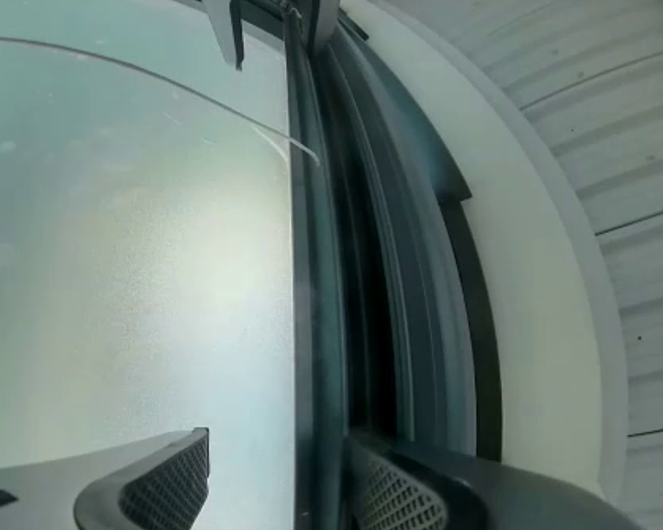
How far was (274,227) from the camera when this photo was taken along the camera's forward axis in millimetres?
203

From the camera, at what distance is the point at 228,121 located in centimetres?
23.0

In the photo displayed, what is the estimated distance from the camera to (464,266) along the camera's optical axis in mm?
773

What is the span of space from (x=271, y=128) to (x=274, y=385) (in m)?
0.260

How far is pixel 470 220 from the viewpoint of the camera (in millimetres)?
829

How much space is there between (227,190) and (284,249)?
0.236 ft

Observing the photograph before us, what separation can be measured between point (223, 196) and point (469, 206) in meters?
0.887

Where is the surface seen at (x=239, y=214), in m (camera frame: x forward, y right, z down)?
(0.192, -0.074, -0.044)

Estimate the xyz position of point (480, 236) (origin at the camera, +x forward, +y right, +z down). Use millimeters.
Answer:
(793, 497, -108)

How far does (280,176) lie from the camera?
0.231 m

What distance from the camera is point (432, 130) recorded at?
622 millimetres

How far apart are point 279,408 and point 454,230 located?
2.826ft

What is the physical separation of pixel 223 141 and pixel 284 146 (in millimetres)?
64

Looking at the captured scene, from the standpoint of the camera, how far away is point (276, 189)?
0.221m

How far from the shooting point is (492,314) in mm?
692

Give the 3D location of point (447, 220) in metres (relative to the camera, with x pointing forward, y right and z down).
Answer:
(0.855, 0.405, -0.162)

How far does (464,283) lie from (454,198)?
0.980 ft

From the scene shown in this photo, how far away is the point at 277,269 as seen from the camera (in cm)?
18.8
